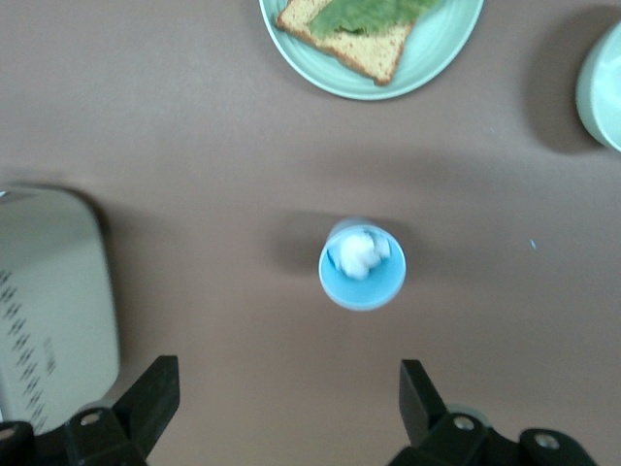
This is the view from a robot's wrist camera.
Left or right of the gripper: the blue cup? right
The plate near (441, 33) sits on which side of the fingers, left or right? right
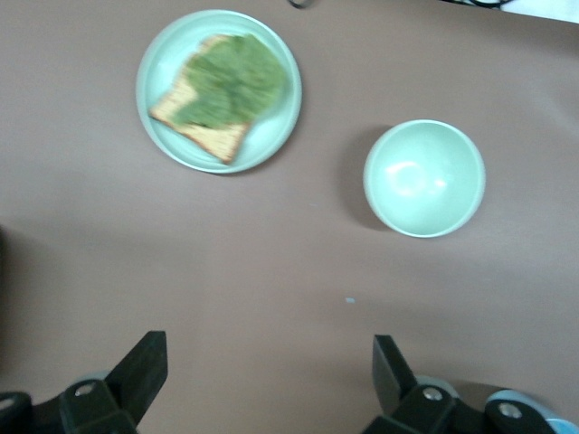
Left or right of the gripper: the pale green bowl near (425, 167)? right
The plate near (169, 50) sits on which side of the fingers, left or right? left
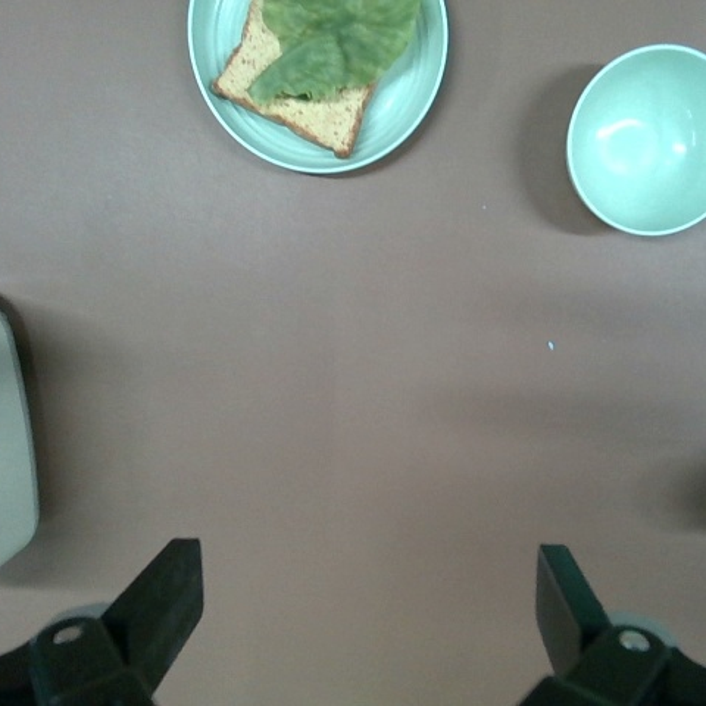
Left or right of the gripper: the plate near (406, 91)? right
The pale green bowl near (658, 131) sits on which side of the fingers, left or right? right
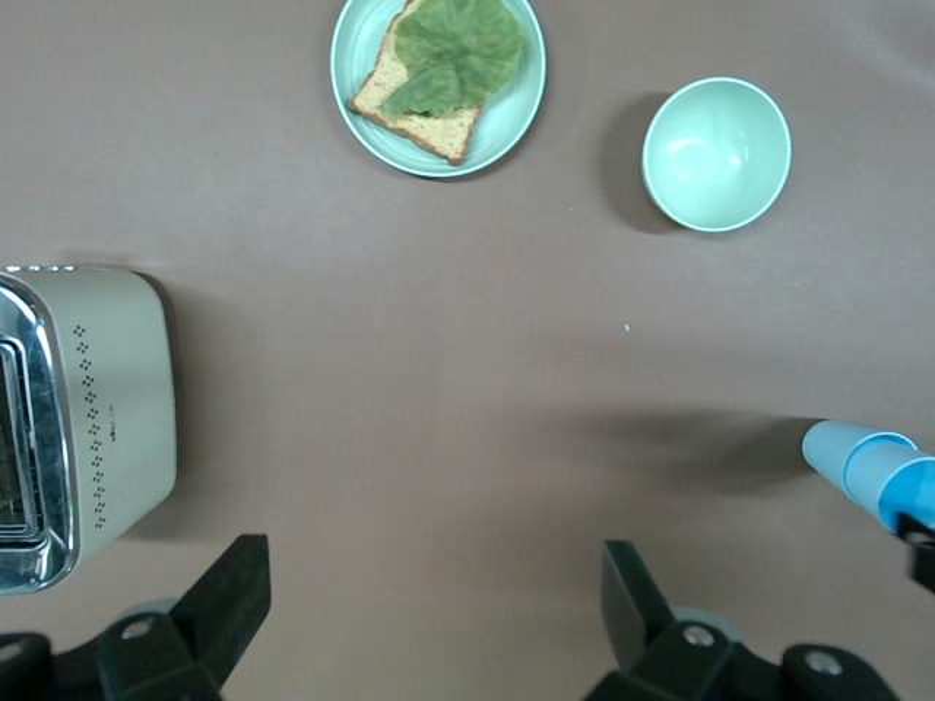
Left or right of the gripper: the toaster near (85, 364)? left
